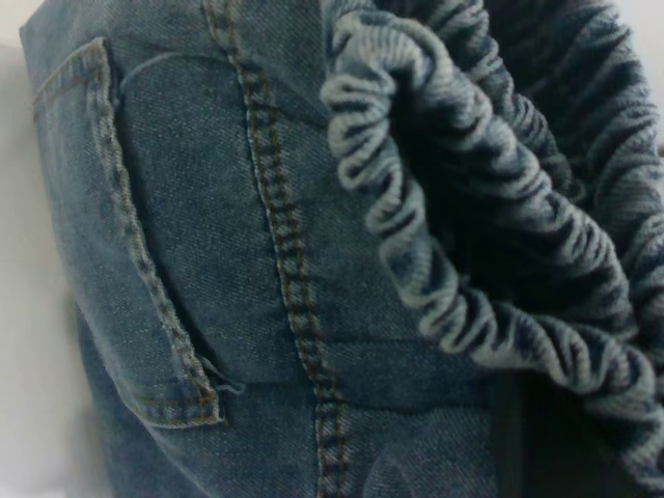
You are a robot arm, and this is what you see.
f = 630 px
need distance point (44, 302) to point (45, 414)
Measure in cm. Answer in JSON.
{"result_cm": 5.2}
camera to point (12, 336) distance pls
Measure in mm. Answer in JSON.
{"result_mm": 287}
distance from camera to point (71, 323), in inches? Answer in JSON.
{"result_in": 12.1}
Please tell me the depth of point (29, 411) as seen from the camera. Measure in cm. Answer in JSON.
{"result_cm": 29.0}
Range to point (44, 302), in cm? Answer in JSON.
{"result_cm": 29.9}
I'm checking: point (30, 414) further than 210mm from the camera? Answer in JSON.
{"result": true}
